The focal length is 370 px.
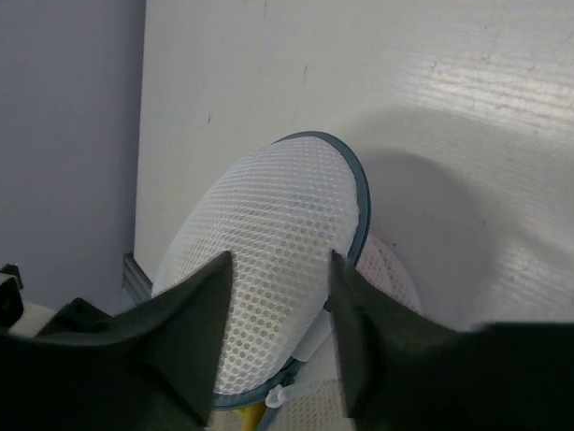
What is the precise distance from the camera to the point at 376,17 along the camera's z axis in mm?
251

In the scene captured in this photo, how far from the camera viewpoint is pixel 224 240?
7.00 inches

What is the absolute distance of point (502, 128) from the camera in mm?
199

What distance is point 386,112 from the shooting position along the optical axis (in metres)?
0.253

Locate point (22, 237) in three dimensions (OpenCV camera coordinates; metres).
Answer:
(-0.431, 0.037, 0.601)

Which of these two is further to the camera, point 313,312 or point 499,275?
point 499,275

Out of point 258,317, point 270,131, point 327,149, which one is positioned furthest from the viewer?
point 270,131

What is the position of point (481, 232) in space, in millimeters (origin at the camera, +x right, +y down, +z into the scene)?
(115, 10, 213)

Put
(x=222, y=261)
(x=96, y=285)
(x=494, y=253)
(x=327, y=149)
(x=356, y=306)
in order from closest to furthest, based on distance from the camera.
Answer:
(x=356, y=306) < (x=222, y=261) < (x=327, y=149) < (x=494, y=253) < (x=96, y=285)

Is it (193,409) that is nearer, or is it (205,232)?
(193,409)

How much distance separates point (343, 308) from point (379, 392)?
4.3cm

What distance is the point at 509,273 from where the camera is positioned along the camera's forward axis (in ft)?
0.668

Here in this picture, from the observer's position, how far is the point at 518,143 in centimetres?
19.4

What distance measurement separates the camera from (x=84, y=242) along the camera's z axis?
668mm

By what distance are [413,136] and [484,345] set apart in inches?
8.83

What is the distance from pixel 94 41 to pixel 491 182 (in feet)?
1.945

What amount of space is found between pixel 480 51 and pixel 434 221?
10.2cm

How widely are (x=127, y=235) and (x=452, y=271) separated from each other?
0.638 metres

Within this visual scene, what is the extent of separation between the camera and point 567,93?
176mm

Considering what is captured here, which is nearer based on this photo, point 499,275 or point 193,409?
point 193,409

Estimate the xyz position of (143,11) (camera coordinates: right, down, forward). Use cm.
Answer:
(-22.8, -32.4, 58.1)

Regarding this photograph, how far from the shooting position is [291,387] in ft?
0.520

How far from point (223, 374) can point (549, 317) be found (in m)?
0.171
